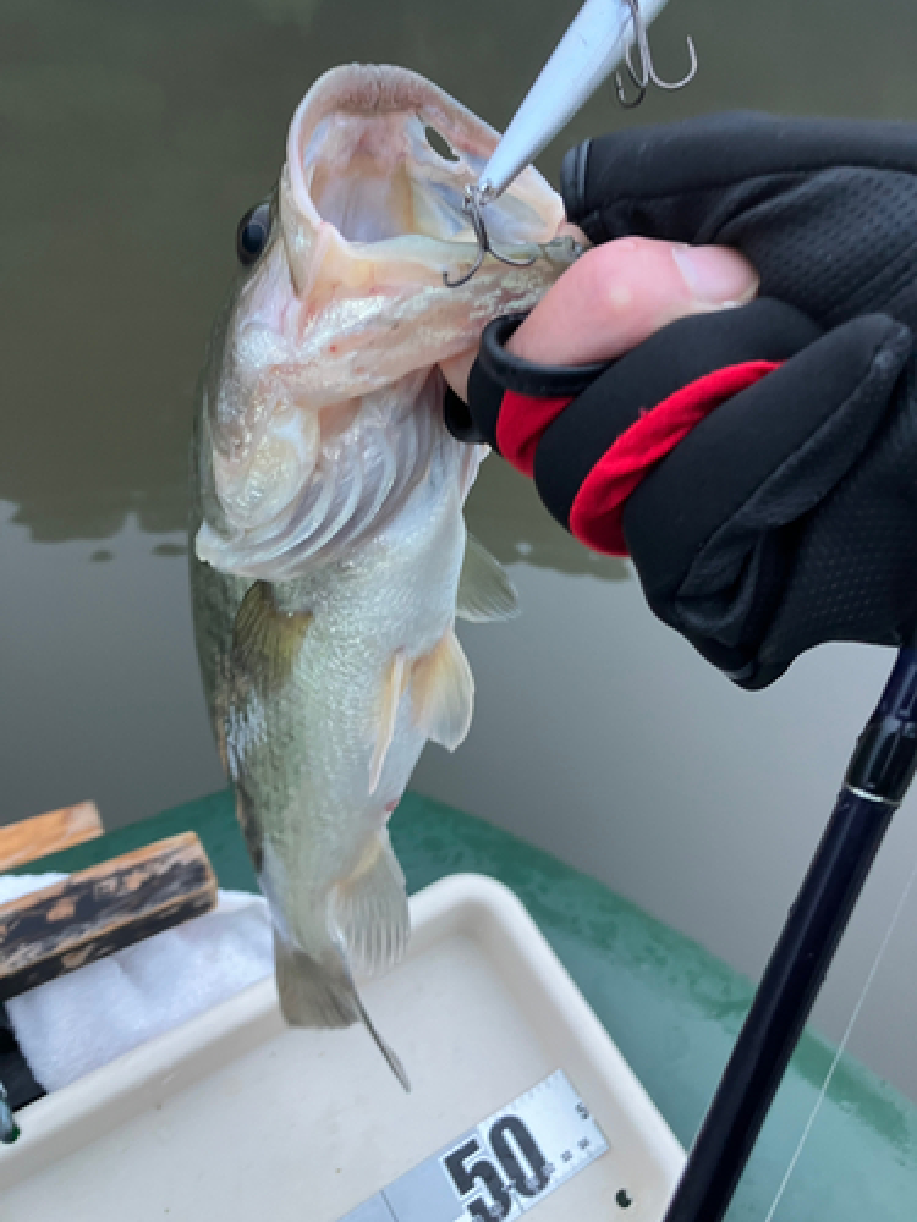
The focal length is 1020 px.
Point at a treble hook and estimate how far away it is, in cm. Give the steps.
Position in the image: (480, 233)
Edges: (473, 274), (478, 184)
Apparent span = sqrt((478 - 473)**2 + (274 - 184)**2) = 90 px
True span ~ 2.2 cm
Distance from the camera = focal length * true span / apparent span = 1020 * 2.2 / 90 = 24.9 cm
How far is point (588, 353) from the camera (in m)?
0.229
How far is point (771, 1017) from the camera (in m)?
0.277
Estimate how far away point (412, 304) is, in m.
0.266
